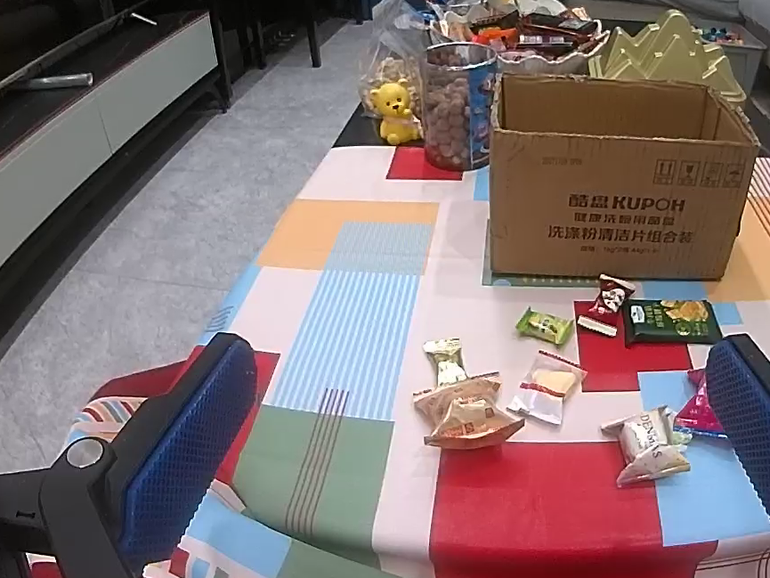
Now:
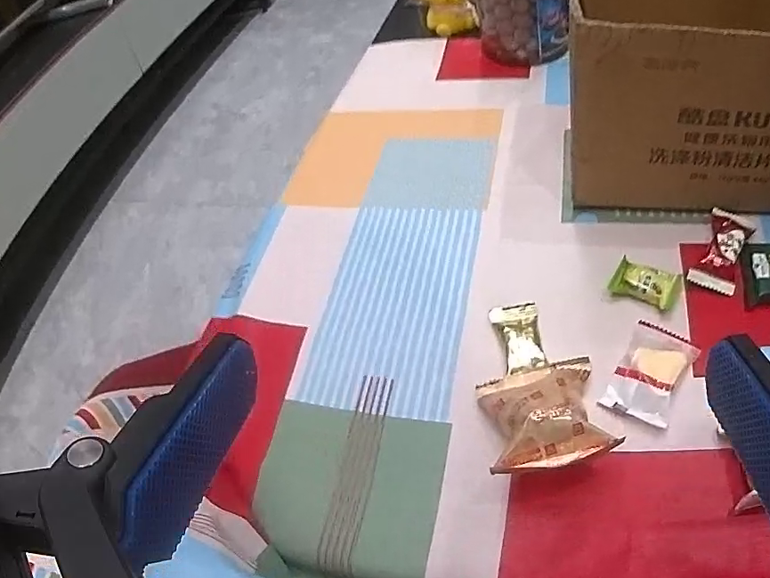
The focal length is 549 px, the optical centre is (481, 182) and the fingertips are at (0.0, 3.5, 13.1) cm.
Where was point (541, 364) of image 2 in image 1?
[463, 378]
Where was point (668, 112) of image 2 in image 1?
[560, 198]
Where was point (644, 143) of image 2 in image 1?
[544, 222]
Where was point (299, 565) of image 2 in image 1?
[270, 524]
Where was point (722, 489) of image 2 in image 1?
[607, 470]
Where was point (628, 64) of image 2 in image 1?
[530, 162]
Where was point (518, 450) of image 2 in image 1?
[444, 427]
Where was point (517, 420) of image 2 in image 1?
[444, 407]
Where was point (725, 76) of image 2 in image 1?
[603, 169]
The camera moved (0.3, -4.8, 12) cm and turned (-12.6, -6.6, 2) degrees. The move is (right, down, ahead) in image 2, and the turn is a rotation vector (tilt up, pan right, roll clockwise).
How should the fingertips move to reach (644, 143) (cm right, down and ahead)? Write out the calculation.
Match in image 1: (544, 222)
Lens distortion: small
Corrected for the turn = (544, 222) rotated by (12.6, 6.6, -2) degrees = (610, 97)
Shift in y = 97 − 143 = -46 px
Pixels from centre = 97 − 182 = -85 px
Depth = (focal length × move down − pixels from centre × move ahead) / shift = (549 × (-4.8) − (-85) × 12) / (-46) = (-2635.2 − (-1020)) / (-46) = -1615.2 / (-46) = 35.1 cm
Right of the camera ≈ 10.8 cm
Down from the camera ≈ -2.6 cm
Offset = (right, down, depth) − fingertips = (10.8, -2.6, 35.1) − (0.0, 3.5, 13.1) = (10.8, -6.1, 22.0) cm
Between the fingers? no
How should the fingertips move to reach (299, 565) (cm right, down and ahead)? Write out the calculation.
Match in image 1: (270, 524)
Lens distortion: noticeable, but triangulation still works here
Corrected for the turn = (270, 524) rotated by (12.6, 6.6, -2) degrees = (365, 371)
Shift in y = 371 − 565 = -194 px
Pixels from centre = 371 − 182 = 189 px
Depth = (focal length × move down − pixels from centre × move ahead) / shift = (549 × (-4.8) − 189 × 12) / (-194) = (-2635.2 − 2268) / (-194) = -4903.2 / (-194) = 25.3 cm
Right of the camera ≈ -10.8 cm
Down from the camera ≈ 22.6 cm
Offset = (right, down, depth) − fingertips = (-10.8, 22.6, 25.3) − (0.0, 3.5, 13.1) = (-10.8, 19.1, 12.2) cm
Between the fingers? no
